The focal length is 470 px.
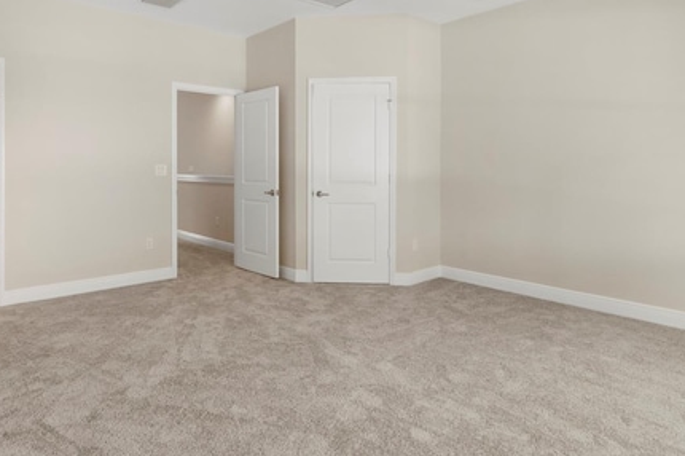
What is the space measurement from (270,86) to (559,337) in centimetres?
368

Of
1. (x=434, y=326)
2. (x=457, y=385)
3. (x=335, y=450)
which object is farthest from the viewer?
(x=434, y=326)

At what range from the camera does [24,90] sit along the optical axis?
3881 mm

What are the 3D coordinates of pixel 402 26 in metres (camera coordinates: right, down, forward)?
(0.61, -2.08, 4.70)

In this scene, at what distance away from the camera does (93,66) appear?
4.27 metres

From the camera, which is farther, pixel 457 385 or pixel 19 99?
pixel 19 99

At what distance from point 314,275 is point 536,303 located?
6.90 feet

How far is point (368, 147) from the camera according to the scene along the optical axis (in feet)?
15.9

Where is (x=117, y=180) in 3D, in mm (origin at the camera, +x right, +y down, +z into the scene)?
(-2286, -479, 4561)

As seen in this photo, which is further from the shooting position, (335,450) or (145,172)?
(145,172)

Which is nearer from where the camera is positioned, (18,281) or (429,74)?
(18,281)

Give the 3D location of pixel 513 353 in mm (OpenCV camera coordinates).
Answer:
(1095, 793, 3191)

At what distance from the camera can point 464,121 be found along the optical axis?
4.99 metres

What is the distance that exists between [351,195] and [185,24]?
2.60 metres

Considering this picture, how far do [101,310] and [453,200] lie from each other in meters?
3.62

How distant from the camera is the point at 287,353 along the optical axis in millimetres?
3065

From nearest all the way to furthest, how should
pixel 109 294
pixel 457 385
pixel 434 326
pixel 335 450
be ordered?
1. pixel 335 450
2. pixel 457 385
3. pixel 434 326
4. pixel 109 294

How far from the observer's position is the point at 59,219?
4214 mm

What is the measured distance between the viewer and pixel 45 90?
3.99 meters

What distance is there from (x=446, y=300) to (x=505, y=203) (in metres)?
1.18

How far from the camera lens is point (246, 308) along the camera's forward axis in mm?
4016

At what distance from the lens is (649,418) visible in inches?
95.2

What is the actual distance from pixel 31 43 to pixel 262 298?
3102 millimetres
